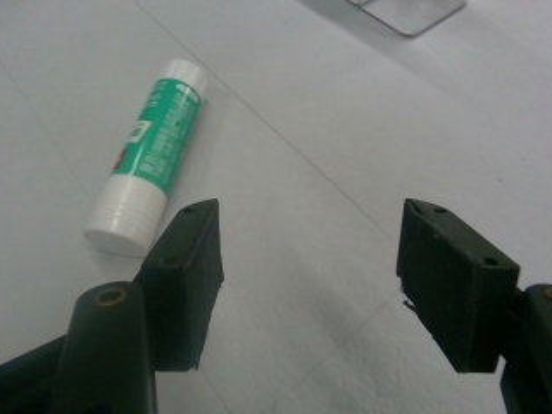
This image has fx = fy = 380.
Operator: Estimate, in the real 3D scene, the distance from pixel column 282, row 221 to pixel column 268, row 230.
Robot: 0.3 inches
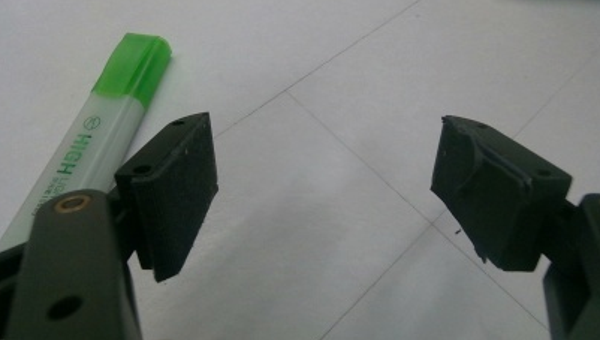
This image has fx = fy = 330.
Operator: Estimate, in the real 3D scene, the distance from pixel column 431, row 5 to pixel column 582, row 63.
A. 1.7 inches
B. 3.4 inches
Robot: B
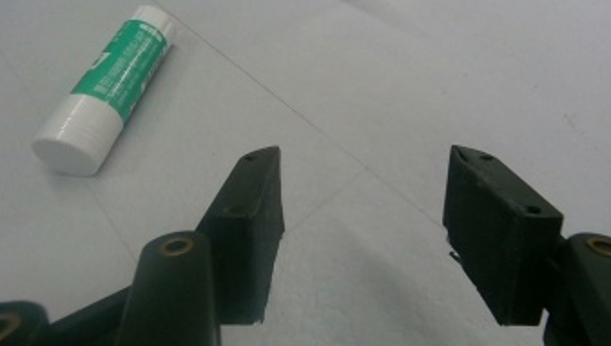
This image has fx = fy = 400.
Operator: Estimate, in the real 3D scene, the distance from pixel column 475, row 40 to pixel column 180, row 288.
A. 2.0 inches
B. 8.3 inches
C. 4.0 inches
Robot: B
